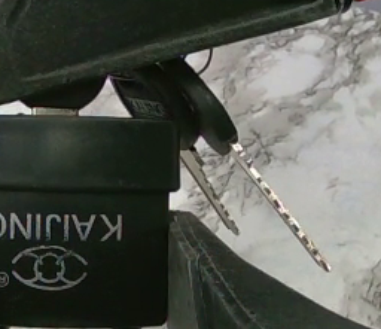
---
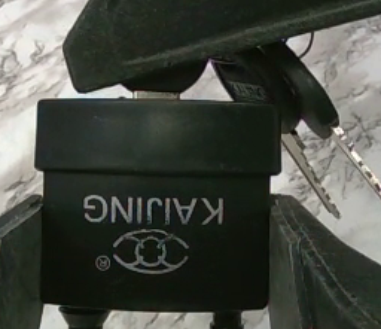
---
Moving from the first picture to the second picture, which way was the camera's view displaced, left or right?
Left.

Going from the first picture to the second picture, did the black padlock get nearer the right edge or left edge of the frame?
Right edge.

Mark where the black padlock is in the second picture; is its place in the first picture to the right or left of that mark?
Left.

